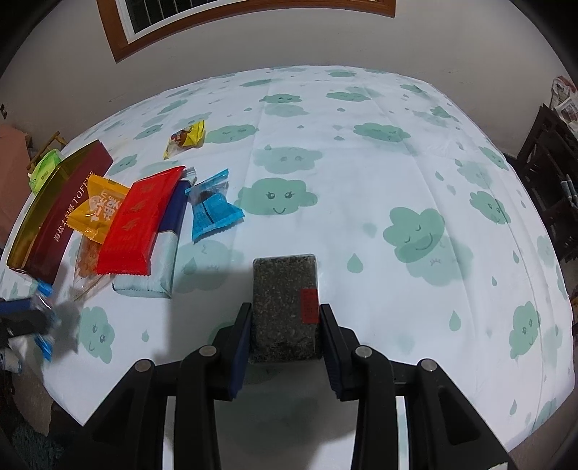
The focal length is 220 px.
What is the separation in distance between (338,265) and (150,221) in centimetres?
14.1

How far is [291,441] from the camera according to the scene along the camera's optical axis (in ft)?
0.301

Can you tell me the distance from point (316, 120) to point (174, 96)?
1.290ft

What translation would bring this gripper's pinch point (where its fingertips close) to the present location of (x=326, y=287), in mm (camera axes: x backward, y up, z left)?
(-9, 13, -25)

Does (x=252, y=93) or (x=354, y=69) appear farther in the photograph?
(x=354, y=69)

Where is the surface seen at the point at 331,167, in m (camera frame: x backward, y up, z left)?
(-0.194, 0.077, -0.043)

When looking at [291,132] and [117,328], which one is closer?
[117,328]

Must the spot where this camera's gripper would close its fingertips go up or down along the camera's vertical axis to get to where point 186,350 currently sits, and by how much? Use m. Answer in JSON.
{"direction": "down", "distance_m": 0.029}

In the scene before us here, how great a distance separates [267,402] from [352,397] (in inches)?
2.51

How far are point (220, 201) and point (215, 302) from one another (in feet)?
0.238

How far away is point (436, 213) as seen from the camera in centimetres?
15.9

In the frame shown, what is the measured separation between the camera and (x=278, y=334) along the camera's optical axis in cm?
10.3

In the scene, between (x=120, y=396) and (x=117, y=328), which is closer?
(x=120, y=396)

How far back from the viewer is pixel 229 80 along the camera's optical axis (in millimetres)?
387

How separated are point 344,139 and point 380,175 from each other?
0.214 feet

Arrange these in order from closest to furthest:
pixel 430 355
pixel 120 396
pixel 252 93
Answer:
pixel 120 396
pixel 430 355
pixel 252 93

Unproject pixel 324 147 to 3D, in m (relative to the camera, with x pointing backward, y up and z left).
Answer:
(-0.211, 0.107, -0.041)

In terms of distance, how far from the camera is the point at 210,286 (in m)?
0.146

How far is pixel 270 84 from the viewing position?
335mm

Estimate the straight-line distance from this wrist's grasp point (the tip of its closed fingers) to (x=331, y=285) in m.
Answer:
0.034

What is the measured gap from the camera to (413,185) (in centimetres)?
17.7

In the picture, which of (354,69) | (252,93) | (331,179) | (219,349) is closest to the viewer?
(219,349)

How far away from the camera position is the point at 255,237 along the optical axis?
16.2 cm

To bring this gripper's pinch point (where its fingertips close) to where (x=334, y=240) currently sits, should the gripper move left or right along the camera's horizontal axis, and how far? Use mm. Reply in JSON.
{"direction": "right", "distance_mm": 34}

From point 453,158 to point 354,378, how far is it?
0.277 metres

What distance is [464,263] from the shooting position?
0.134m

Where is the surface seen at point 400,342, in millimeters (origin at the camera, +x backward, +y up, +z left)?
(-115, -57, -71)
